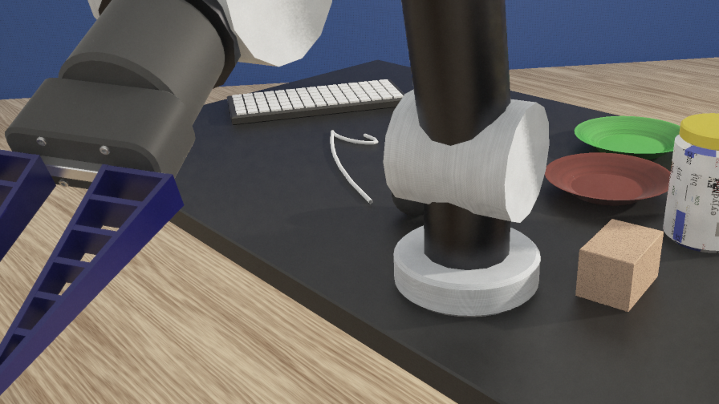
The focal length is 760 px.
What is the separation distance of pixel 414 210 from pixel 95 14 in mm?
475

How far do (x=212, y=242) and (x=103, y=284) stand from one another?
1.881 feet

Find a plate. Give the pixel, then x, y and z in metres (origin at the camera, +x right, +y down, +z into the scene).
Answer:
(629, 135), at (0.392, -0.096, 1.109)

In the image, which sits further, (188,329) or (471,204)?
(188,329)

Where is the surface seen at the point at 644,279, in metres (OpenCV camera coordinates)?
(0.268, 0.073, 0.718)

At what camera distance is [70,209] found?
2.74 meters

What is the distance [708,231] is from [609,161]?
0.769ft

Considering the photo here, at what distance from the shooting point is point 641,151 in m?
1.05

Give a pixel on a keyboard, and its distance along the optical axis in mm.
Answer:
[313,101], 1301 mm

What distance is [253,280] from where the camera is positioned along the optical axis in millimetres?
2214

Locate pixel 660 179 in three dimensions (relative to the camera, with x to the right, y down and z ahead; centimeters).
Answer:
(36.8, -2.7, 93.4)

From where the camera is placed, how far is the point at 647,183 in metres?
0.94

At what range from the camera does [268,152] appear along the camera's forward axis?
3.685ft

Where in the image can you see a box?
(619, 264)

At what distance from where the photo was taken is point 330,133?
46.82 inches

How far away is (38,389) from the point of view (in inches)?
70.71

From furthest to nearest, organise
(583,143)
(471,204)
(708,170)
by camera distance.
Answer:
(583,143)
(708,170)
(471,204)

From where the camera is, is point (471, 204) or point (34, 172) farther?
point (471, 204)

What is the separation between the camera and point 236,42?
43.8 centimetres

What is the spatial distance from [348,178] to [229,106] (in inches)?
15.17
